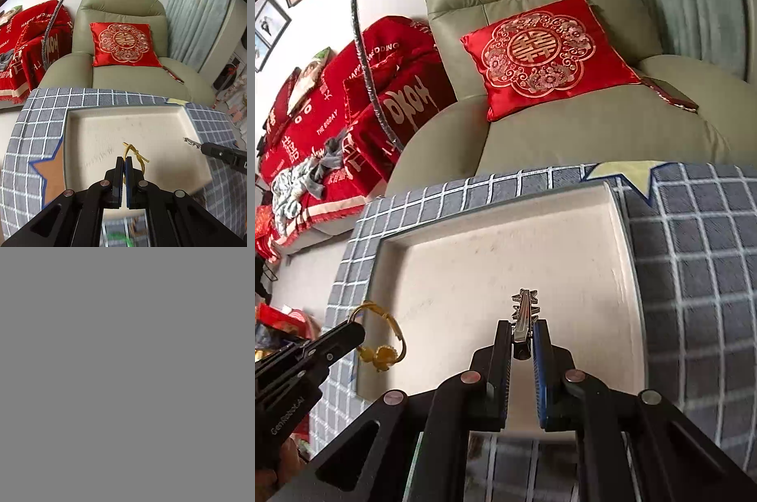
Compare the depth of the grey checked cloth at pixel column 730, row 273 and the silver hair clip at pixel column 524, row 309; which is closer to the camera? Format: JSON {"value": "silver hair clip"}
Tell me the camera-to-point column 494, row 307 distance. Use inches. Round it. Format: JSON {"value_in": 9}
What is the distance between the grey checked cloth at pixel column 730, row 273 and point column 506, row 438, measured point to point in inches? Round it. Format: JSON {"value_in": 10}
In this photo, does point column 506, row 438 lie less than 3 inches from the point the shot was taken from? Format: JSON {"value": false}
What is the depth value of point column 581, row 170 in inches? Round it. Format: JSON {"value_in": 11}
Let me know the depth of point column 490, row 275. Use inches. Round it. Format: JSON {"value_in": 10}
